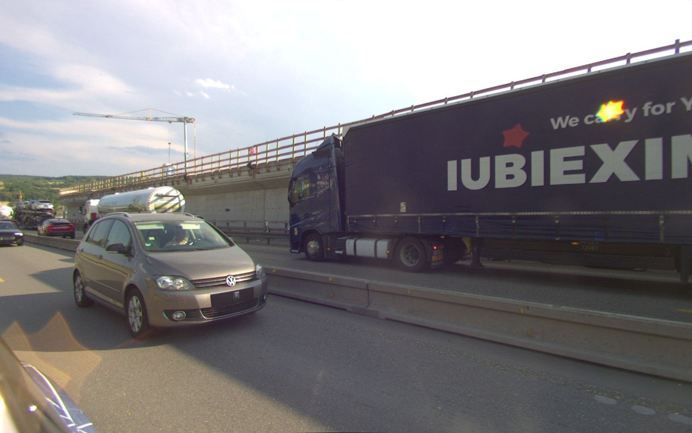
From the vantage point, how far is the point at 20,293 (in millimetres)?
7392

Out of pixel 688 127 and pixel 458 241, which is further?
pixel 458 241

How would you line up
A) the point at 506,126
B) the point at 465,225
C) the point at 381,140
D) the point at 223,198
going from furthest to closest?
the point at 223,198
the point at 381,140
the point at 465,225
the point at 506,126

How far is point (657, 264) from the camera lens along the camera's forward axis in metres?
6.06

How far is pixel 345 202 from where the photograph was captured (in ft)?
35.0

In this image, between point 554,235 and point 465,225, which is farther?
point 465,225

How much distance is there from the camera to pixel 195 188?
30.8 meters

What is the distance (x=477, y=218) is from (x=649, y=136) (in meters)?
3.26

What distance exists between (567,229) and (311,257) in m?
7.29

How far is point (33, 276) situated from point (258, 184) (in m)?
16.0

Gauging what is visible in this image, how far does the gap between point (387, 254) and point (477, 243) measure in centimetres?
239

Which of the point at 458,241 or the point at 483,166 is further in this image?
the point at 458,241

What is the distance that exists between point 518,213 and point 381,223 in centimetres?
344

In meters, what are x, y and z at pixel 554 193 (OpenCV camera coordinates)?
(4.22, -0.41, 7.09)

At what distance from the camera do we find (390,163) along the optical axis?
961 cm

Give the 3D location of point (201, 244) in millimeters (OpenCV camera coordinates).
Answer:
(-2432, 494, 6293)

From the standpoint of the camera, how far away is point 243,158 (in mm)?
25821

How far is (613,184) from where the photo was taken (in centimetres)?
647

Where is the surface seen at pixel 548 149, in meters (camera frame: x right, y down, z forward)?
(4.14, -1.27, 7.16)

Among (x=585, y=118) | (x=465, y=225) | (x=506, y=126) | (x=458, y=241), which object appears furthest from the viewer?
(x=458, y=241)

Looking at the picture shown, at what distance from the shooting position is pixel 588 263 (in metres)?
6.86

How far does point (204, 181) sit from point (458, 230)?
25.8m

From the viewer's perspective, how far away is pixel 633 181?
628 centimetres
